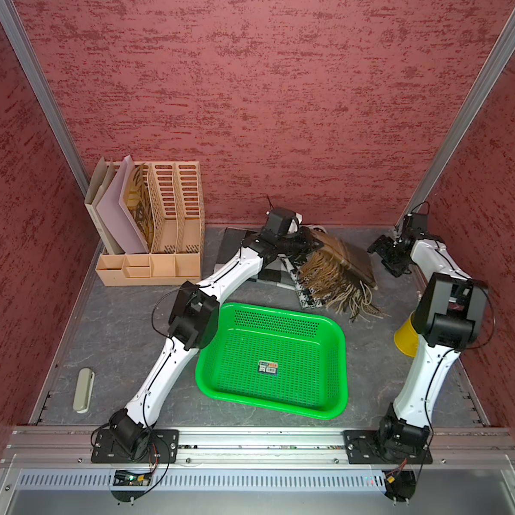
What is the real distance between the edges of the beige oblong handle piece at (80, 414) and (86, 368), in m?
0.110
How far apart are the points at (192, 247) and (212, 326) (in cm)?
55.4
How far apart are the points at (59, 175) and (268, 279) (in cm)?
73.8
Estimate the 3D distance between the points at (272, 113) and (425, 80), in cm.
42.1
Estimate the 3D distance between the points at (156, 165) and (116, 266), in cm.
36.0
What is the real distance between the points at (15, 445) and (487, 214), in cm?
135.9
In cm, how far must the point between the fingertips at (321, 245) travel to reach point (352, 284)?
15.8
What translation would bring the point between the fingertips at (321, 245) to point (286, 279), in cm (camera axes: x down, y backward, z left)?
11.1, -10.9, 9.0
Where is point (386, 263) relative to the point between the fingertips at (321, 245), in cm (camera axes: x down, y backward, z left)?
5.5, -0.4, -19.9
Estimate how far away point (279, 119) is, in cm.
93.0
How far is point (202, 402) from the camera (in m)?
0.823
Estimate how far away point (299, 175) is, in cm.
108.7
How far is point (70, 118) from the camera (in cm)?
92.9
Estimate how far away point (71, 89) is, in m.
0.869
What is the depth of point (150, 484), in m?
0.710
